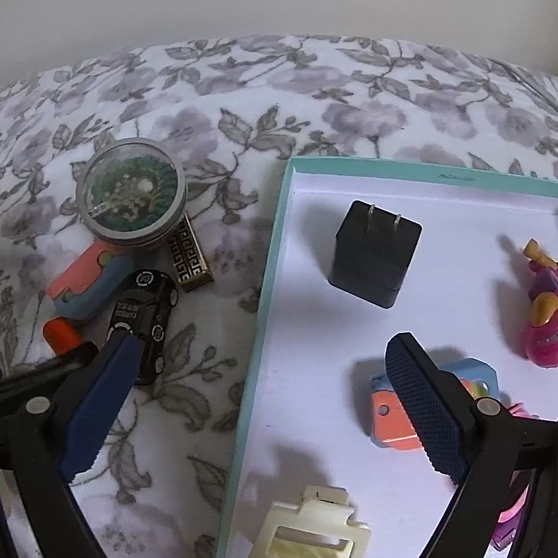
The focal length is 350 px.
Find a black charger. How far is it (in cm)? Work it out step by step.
Pixel: (375, 252)
Edge pixels: (335, 239), (408, 268)
Size in the image = √((408 - 335)² + (268 - 239)²) = 79 px
Physical size ≈ 3.7 cm
Depth = focal length × physical size / size in the image = 350 × 3.7 / 79 = 16.4 cm
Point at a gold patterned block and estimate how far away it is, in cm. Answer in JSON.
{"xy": [189, 255], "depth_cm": 21.3}
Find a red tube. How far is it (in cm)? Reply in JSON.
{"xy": [60, 334], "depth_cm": 18.7}
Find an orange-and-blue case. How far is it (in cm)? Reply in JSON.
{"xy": [395, 418], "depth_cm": 13.8}
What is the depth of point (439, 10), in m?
0.296
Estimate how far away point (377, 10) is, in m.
0.319
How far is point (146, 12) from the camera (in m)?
0.372
